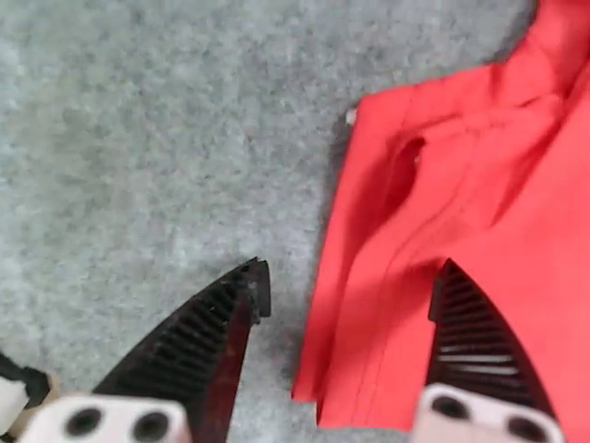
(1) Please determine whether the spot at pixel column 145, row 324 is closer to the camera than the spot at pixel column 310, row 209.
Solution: No
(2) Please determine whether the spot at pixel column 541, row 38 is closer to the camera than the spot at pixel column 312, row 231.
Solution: Yes
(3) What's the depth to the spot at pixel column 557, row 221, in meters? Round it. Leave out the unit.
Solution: 0.12
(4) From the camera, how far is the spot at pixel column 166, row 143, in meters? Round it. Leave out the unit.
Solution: 0.11
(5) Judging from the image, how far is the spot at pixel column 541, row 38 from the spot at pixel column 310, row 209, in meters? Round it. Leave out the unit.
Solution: 0.07
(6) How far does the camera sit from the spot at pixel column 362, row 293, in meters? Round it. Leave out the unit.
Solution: 0.12
